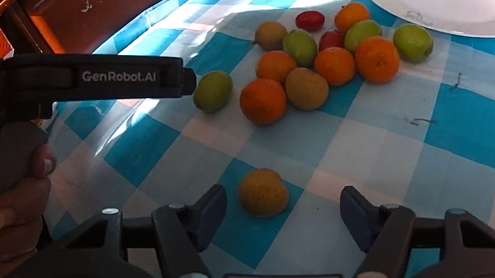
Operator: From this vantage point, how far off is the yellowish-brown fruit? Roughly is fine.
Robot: about 160 mm
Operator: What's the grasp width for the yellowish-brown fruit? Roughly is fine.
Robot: about 28 mm
